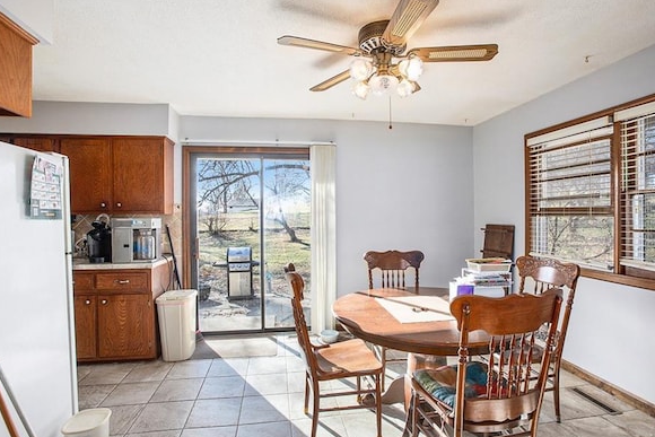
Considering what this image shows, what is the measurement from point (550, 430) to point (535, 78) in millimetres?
2608

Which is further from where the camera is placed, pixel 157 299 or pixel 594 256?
pixel 157 299

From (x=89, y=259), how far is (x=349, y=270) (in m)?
2.66

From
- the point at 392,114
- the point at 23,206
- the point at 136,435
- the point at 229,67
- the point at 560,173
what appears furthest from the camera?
the point at 392,114

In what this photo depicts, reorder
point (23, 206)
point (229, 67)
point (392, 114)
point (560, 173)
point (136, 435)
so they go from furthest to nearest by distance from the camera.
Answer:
1. point (392, 114)
2. point (560, 173)
3. point (229, 67)
4. point (136, 435)
5. point (23, 206)

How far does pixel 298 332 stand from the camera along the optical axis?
2.06m

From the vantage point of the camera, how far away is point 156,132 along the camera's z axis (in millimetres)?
3466

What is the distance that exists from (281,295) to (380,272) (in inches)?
47.3

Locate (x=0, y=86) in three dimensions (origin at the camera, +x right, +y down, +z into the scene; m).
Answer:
(-1.33, -0.54, 1.40)

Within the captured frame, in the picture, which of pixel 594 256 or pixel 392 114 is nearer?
pixel 594 256

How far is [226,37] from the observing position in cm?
216

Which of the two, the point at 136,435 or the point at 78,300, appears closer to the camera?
the point at 136,435

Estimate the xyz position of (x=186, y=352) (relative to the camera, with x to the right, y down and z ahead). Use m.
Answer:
(-1.35, 1.29, 3.33)

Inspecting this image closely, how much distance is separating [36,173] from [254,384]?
213 cm

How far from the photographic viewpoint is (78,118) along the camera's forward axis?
3392 millimetres

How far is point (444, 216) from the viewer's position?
4279 mm

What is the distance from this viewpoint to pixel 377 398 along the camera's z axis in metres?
2.11

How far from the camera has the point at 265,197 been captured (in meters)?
4.03

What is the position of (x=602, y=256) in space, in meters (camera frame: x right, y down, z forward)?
(2.17, 0.30, 2.70)

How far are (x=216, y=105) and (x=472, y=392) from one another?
3.30 meters

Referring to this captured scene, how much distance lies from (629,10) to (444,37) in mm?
967

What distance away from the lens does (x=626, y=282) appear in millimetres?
2451

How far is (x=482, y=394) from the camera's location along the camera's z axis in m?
1.69
